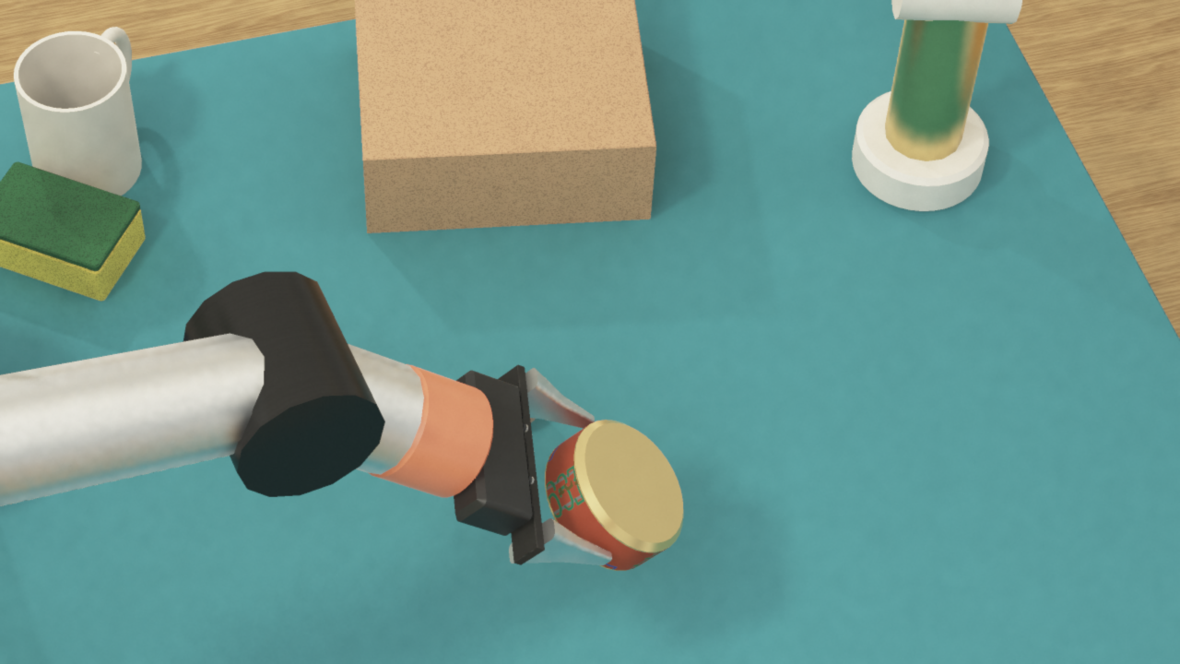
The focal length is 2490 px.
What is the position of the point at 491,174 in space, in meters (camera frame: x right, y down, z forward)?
(-0.067, -0.108, 1.704)

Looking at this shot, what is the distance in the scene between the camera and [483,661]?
1.534 metres

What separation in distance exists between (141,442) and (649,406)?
0.510m

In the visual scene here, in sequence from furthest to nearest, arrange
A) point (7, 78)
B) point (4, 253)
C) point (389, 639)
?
point (7, 78)
point (4, 253)
point (389, 639)

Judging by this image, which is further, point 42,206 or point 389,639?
point 42,206

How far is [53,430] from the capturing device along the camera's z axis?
3.884ft

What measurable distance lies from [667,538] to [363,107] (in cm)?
43.2

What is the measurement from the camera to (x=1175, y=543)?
160.5 centimetres

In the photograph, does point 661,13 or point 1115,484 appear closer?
point 1115,484

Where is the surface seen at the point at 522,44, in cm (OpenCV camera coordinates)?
(-4.8, -20.2, 175.0)

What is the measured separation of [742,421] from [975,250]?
22.9 centimetres

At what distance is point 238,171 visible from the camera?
177.2 cm

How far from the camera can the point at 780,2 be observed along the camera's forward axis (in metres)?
1.896

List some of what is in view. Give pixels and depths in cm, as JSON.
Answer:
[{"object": "can", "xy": [615, 492], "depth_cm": 142.8}, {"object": "sponge", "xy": [66, 231], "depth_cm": 168.3}]

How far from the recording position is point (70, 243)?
1.676 metres

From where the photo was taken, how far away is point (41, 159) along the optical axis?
1.719 metres

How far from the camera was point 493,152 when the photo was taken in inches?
66.42

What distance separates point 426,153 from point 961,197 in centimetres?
38.5
